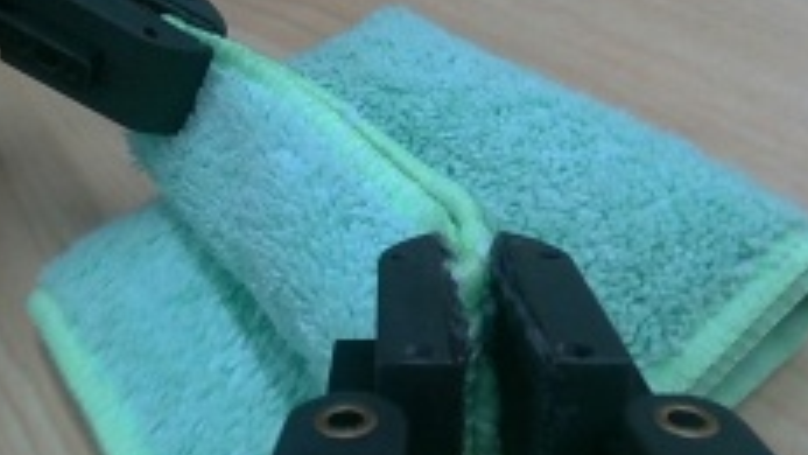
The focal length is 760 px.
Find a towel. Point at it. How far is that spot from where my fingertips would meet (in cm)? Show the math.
Where the fingertips would meet: at (464, 299), depth ≈ 11.2 cm
Towel: at (362, 145), depth ≈ 12.1 cm
Ahead = object depth − fingertip depth = 12.1 − 11.2 = 0.9 cm
Right of the fingertips ≈ -1.6 cm
Down from the fingertips ≈ -2.4 cm
Straight-line distance = √(ahead² + right² + down²) = √(0.9² + (-1.6)² + (-2.4)²) = 3.0 cm
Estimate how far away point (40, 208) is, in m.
0.220
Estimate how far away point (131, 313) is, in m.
0.162
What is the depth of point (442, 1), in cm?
25.6
